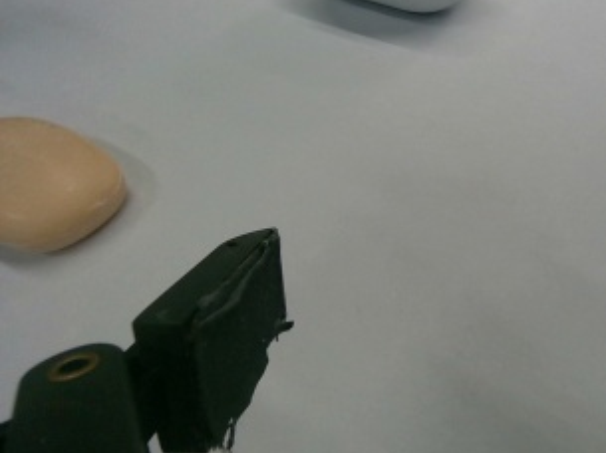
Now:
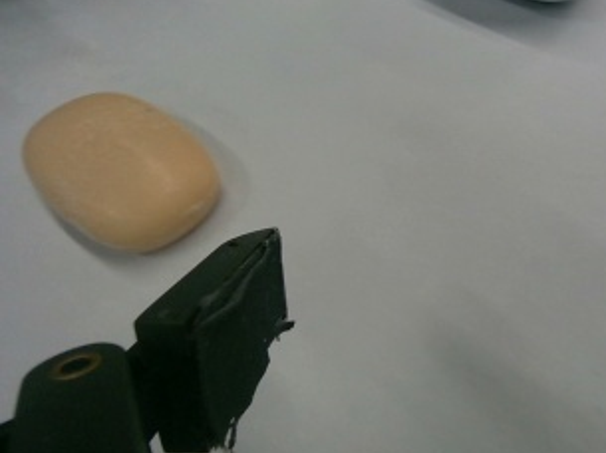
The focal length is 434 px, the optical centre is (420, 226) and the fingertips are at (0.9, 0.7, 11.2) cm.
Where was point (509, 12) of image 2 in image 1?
[394, 25]
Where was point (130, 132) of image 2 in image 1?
[32, 145]
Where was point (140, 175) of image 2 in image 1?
[41, 179]
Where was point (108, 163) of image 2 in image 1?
[8, 172]
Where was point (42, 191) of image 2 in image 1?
out of view
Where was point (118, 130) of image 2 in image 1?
[20, 144]
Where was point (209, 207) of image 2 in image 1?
[116, 207]
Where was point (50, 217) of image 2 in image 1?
out of view
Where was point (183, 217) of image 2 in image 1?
[86, 216]
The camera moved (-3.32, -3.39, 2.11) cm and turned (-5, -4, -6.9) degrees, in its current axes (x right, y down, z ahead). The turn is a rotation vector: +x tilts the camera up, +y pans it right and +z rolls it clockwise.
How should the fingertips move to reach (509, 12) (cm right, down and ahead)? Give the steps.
Same point in image 1: (394, 25)
Lens distortion: small
Corrected for the turn = (394, 25) rotated by (5, 4, 6.9) degrees = (452, -23)
Shift in x = 452 − 509 = -57 px
Pixels from centre = 452 − 420 = 32 px
Depth = (focal length × move right − pixels from centre × move ahead) ÷ shift = (434 × (-3.32) − 32 × 2.11) ÷ (-57) = (-1440.88 − 67.52) ÷ (-57) = -1508.4 ÷ (-57) = 26.5 cm
Right of the camera = (x − centre x) × depth ÷ focal length = (509 − 420) × 26.5 ÷ 434 = 5.4 cm
Down from the camera = (y − centre y) × depth ÷ focal length = (12 − 226) × 26.5 ÷ 434 = -13.1 cm
From the fingertips = (right, down, depth) − fingertips = (5.4, -13.1, 26.5) − (0.9, 0.7, 11.2) = (4.5, -13.8, 15.3) cm
Would the fingertips close on that exact spot? no
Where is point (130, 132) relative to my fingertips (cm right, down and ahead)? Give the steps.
Same point in image 1: (32, 145)
Lens distortion: small
Corrected for the turn = (32, 145) rotated by (5, 4, 6.9) degrees = (89, 68)
Shift in y = 68 − 132 = -64 px
Pixels from centre = 68 − 226 = -158 px
Depth = (focal length × move down − pixels from centre × move ahead) ÷ shift = (434 × (-3.39) − (-158) × 2.11) ÷ (-64) = (-1471.26 − (-333.38)) ÷ (-64) = -1137.88 ÷ (-64) = 17.8 cm
Right of the camera ≈ -12.1 cm
Down from the camera ≈ -3.9 cm
From the fingertips = (right, down, depth) − fingertips = (-12.1, -3.9, 17.8) − (0.9, 0.7, 11.2) = (-13.0, -4.6, 6.6) cm
Would the fingertips close on that exact spot? no
